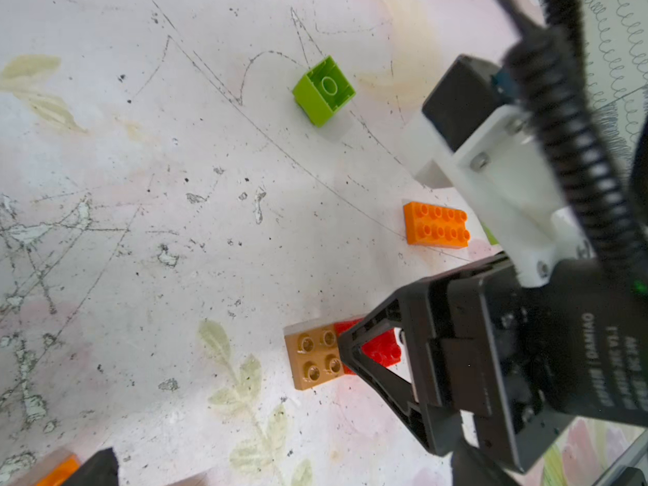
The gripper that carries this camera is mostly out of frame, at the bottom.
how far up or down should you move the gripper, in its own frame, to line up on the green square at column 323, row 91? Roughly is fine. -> In the tool frame, the vertical correction needed to align with the green square at column 323, row 91 is 8 centimeters up.
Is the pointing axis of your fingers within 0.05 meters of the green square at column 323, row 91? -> nope
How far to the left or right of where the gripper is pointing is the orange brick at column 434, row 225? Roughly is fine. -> For the orange brick at column 434, row 225: 12 centimeters to the right.
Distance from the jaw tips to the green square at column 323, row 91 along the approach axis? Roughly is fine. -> The green square at column 323, row 91: 21 centimeters.
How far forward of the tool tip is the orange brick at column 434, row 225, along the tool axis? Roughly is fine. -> 22 centimeters.
